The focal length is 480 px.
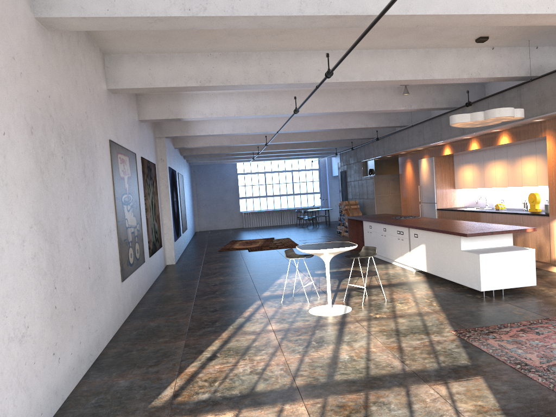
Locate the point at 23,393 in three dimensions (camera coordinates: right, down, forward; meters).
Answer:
(-2.00, 1.28, 3.51)

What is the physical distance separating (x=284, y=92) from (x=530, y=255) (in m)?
6.03

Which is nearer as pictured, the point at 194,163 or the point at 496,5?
the point at 496,5

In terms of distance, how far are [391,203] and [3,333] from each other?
1438cm

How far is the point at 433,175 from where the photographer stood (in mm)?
12982

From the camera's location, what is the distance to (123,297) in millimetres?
7209

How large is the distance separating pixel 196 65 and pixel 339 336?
4.57 meters

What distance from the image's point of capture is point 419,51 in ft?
26.1

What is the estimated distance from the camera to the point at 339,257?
12.3 meters

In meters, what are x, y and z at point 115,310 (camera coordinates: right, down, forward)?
(-2.52, 1.26, 6.62)

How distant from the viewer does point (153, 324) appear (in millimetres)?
6861

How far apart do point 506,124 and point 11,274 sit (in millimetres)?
8255

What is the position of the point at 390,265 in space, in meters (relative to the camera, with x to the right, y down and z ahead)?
(2.01, 1.02, 10.53)

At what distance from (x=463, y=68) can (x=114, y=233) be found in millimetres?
6189

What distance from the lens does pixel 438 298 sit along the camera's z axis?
23.7ft

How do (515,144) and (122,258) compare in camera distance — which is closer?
(122,258)

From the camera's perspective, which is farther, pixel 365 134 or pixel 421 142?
pixel 365 134

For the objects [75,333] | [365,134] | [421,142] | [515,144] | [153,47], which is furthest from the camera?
[365,134]

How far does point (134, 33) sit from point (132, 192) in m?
3.09

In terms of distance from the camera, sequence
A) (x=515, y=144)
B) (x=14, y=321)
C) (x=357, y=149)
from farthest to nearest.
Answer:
1. (x=357, y=149)
2. (x=515, y=144)
3. (x=14, y=321)

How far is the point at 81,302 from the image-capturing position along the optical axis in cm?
507

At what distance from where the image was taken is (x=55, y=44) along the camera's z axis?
4857mm

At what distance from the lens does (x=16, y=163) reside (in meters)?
3.68
